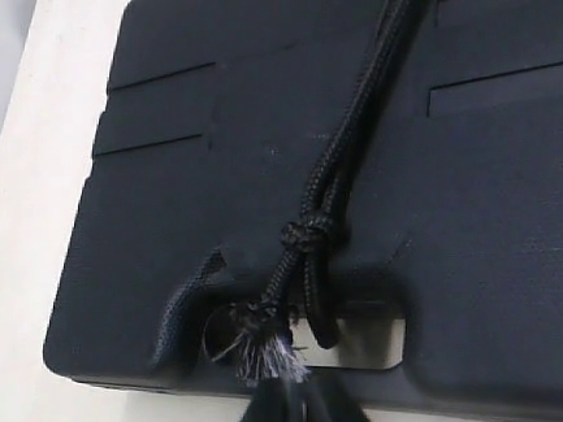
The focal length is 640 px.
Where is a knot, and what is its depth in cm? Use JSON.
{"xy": [307, 234], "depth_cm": 22.1}
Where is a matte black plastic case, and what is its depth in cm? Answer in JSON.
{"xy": [527, 211], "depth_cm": 19.9}
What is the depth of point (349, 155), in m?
0.234
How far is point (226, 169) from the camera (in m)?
0.272
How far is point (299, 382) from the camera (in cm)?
11.0
